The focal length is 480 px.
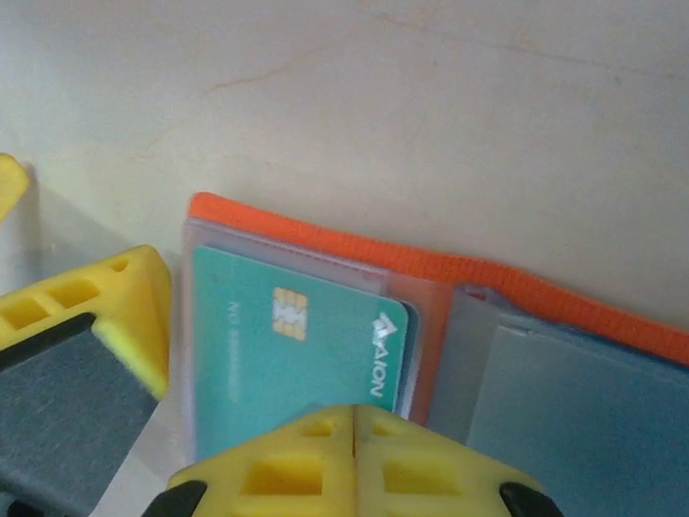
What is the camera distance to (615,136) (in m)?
0.07

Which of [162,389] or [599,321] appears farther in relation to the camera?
[162,389]

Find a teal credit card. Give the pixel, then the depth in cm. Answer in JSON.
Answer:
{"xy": [279, 337], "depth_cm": 10.4}

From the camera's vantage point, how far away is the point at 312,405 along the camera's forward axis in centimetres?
10.4

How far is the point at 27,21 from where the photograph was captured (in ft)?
0.55

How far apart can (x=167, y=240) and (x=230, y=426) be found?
0.06 meters

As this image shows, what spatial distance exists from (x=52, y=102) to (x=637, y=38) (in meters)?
0.18

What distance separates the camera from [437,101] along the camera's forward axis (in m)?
0.09

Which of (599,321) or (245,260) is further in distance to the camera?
(245,260)

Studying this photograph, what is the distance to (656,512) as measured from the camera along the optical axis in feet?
0.23

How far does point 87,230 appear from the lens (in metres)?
0.18

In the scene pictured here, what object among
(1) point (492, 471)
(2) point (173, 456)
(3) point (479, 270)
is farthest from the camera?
(2) point (173, 456)

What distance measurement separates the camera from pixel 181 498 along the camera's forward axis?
0.06 metres

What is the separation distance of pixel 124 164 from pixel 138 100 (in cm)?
2.3

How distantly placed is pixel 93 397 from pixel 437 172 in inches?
3.65

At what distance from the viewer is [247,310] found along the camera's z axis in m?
0.11

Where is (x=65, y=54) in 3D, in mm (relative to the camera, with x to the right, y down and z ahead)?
(-93, -68, 159)

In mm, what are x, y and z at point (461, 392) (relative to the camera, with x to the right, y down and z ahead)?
(21, 24, 87)
